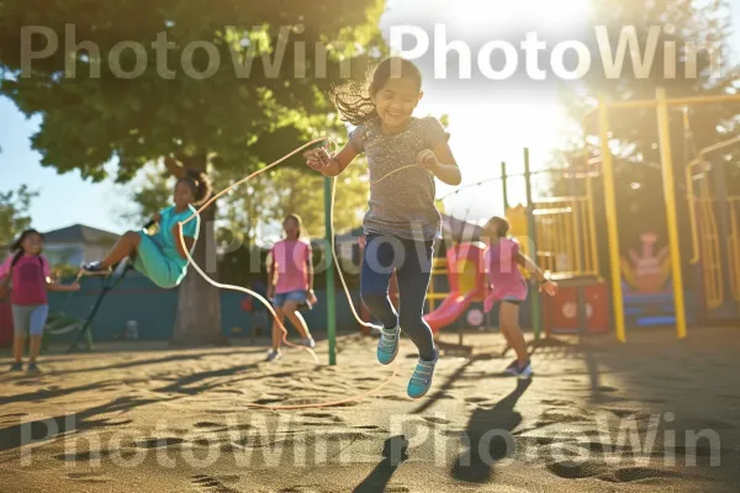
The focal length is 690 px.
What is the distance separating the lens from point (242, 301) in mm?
18172

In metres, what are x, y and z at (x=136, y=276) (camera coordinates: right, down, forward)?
(-6.65, 0.86, 19.66)

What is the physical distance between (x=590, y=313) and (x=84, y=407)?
353 inches

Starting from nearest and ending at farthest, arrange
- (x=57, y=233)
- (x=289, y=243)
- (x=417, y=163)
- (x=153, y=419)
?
(x=417, y=163) < (x=153, y=419) < (x=289, y=243) < (x=57, y=233)

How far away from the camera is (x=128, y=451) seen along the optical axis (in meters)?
3.46

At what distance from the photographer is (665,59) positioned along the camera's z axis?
101 ft

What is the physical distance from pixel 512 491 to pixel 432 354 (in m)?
1.24

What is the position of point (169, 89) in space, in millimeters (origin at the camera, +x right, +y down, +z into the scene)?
(-3583, -2811, 12352)

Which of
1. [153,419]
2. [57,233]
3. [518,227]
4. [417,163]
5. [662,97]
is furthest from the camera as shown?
[57,233]

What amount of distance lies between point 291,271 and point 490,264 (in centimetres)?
261

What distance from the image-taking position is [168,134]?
12.5m

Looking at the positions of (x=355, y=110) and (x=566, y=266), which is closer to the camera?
(x=355, y=110)

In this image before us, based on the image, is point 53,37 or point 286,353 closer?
point 286,353

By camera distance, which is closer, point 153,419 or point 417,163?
point 417,163

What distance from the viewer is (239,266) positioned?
1958 cm

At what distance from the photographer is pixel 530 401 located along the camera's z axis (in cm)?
500

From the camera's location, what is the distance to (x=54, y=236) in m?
41.0

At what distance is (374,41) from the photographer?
15.7 m

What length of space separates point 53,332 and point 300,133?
648cm

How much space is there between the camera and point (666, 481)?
2.75 meters

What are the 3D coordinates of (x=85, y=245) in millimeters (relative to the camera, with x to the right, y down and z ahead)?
(-17076, -37, 41500)

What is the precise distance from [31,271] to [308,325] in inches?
443

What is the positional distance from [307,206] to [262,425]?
2949cm
